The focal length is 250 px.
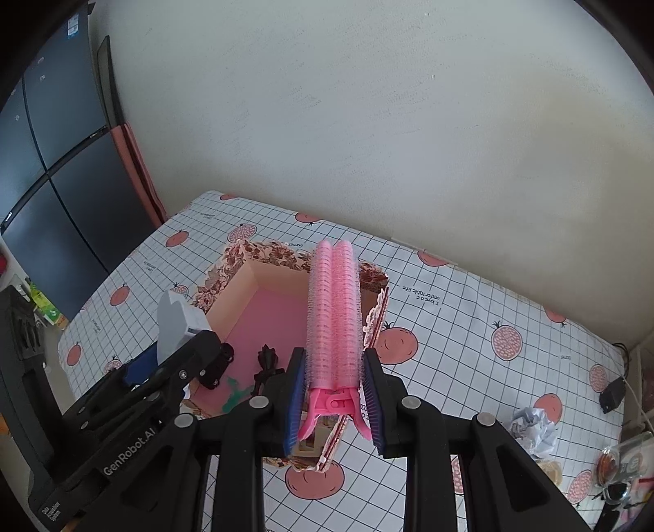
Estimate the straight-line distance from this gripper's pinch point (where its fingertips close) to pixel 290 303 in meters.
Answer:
0.29

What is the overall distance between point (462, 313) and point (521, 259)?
193 millimetres

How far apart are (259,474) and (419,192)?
49.6cm

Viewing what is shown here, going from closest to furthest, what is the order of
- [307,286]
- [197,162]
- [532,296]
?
1. [307,286]
2. [532,296]
3. [197,162]

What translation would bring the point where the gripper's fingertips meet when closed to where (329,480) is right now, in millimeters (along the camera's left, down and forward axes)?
(3, 199, 114)

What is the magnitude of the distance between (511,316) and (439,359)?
177 millimetres

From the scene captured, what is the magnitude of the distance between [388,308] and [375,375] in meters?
0.31

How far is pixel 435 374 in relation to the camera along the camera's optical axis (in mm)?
321

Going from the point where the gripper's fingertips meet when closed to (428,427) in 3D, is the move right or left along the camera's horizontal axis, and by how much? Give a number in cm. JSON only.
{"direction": "right", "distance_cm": 2.8}

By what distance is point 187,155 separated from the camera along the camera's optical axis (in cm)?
75.8

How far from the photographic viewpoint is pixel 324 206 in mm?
604

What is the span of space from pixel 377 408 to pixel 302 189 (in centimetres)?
60.8

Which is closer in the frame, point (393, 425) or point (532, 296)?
point (393, 425)

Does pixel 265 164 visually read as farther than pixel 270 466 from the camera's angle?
Yes

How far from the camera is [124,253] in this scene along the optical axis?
1150 millimetres

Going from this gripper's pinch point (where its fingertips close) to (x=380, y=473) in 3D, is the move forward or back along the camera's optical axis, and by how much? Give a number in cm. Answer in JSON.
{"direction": "forward", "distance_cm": 11.5}

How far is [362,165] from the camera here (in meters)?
0.47

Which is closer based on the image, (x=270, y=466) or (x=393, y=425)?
(x=393, y=425)

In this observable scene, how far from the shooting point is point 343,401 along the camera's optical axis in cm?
10.4

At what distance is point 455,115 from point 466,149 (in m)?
0.06

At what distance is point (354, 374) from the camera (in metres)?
0.11

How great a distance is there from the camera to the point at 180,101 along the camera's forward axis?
562mm

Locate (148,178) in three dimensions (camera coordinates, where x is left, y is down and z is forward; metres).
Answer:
(1.114, -0.673, 1.126)

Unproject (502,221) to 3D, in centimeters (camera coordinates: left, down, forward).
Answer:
(-32.0, -12.4, 37.7)

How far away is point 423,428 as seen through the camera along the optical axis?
6.3 cm

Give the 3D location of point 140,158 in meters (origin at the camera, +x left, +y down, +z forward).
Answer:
(1.112, -0.759, 1.005)

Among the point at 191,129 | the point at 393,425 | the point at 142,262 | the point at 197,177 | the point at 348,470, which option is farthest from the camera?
the point at 197,177
